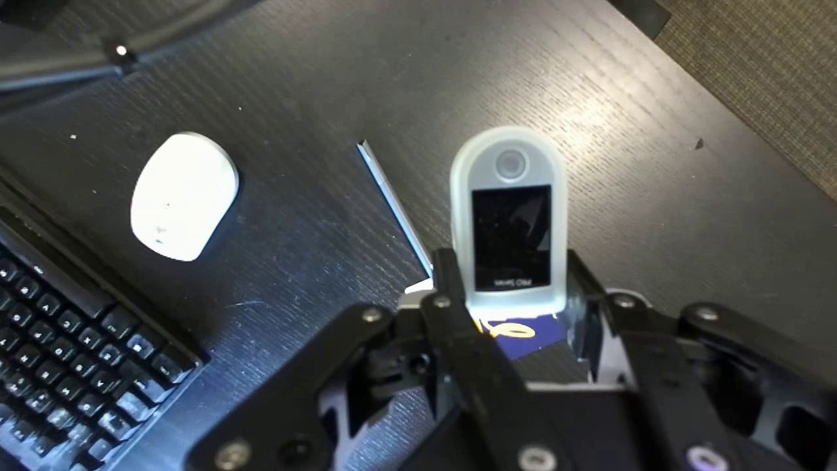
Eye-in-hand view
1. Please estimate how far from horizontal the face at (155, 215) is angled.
about 11°
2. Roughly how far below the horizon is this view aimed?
about 83°
